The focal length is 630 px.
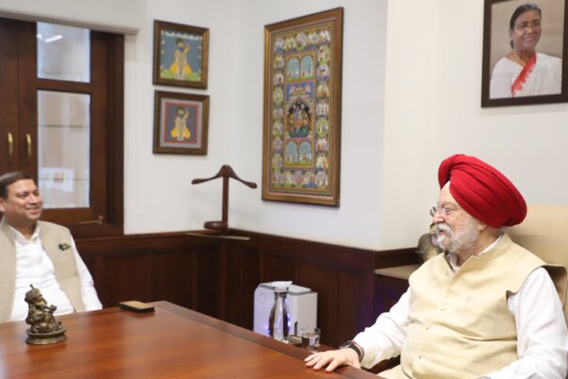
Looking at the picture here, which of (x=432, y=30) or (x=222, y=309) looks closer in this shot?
(x=432, y=30)

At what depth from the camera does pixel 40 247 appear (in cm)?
312

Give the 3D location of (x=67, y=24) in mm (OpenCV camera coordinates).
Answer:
(-1275, -971, 3691)

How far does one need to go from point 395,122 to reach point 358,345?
1.67 m

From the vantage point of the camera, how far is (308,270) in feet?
12.7

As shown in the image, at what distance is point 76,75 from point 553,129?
2.77m

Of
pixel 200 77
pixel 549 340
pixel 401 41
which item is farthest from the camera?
pixel 200 77

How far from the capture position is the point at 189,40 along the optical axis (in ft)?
14.0

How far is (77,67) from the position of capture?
3912 millimetres

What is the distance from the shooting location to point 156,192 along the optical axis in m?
4.17

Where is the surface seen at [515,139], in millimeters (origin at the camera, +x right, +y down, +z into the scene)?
(1184, -257, 3246)

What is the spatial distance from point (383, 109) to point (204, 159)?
1.50 metres

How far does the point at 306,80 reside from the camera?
153 inches

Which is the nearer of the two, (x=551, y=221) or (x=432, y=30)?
(x=551, y=221)

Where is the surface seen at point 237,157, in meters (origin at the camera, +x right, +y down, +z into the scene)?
(-0.33, -0.23, 4.51)

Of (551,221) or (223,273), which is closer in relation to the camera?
(551,221)

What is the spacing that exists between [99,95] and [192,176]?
827mm

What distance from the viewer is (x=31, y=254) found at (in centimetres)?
306

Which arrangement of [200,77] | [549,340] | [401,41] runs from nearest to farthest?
[549,340], [401,41], [200,77]

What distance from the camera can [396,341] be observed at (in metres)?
2.24

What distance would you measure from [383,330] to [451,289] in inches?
11.8

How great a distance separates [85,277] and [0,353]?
1.34 metres

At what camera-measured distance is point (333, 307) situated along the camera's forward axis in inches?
146
